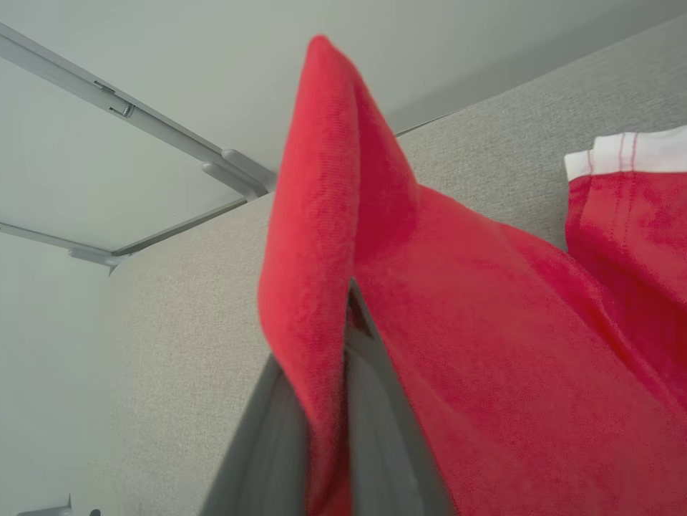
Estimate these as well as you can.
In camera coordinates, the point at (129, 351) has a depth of 14.5 inches.
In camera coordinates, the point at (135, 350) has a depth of 14.2 inches.
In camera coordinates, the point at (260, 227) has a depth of 11.1 inches.
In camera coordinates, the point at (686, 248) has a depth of 4.9 inches.
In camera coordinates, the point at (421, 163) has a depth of 8.3 inches.
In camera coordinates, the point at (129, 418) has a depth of 13.7 inches.
